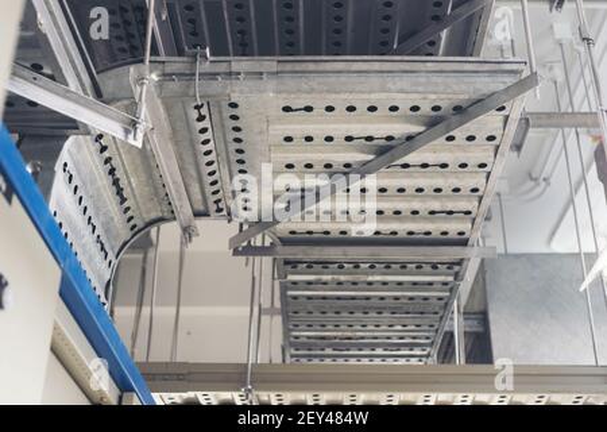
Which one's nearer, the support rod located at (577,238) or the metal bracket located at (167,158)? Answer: the metal bracket
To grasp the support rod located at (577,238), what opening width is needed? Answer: ~0.01 meters
